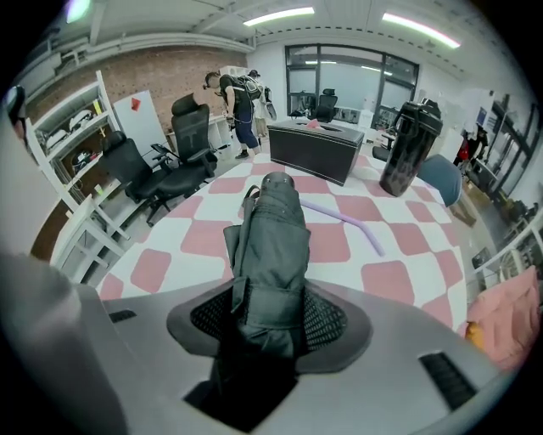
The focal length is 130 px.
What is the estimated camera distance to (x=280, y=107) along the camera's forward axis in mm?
3463

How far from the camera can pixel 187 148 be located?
1.250 meters

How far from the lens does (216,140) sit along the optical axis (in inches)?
97.79

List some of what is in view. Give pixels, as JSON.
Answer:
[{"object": "folded umbrella", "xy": [269, 246]}, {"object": "lilac straw", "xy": [349, 219]}]

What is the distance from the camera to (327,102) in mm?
2366

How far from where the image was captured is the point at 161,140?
1.868 meters
